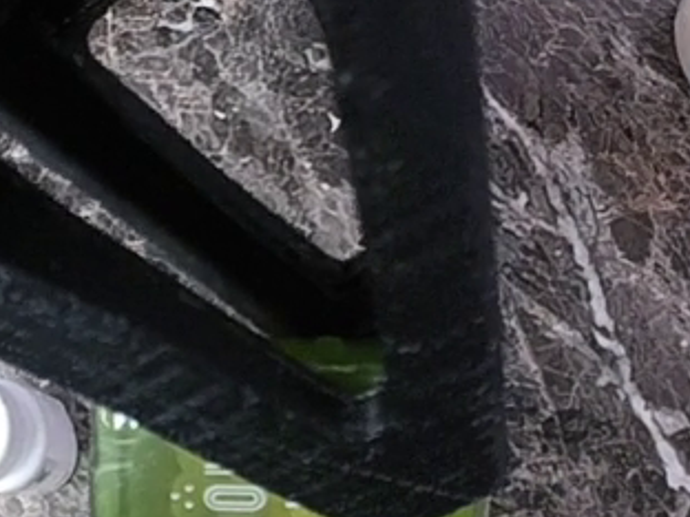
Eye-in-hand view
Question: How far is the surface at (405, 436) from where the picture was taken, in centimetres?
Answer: Approximately 6.3 centimetres

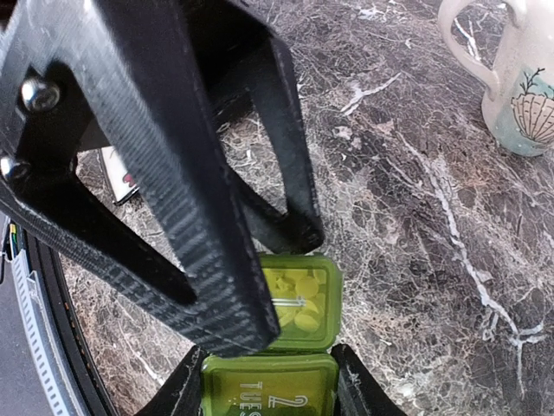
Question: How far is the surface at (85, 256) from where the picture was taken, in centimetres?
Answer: Approximately 6.0 centimetres

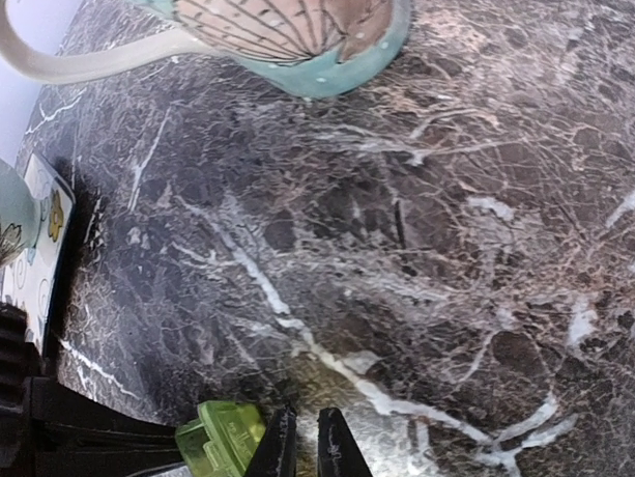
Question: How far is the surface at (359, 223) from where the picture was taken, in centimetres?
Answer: Approximately 12.6 centimetres

